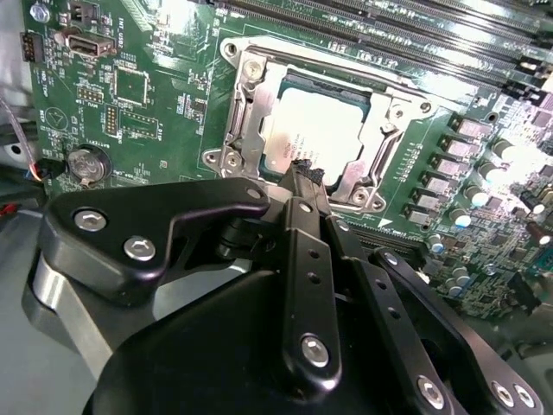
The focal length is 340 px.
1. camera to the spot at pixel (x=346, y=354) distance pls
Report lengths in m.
0.075m.
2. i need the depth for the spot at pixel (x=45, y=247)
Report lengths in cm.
7.0cm.
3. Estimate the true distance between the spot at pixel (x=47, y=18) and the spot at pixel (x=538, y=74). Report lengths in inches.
8.4in.
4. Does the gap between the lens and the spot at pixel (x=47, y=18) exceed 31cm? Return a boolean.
False
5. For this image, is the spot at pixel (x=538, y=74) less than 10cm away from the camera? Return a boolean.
False
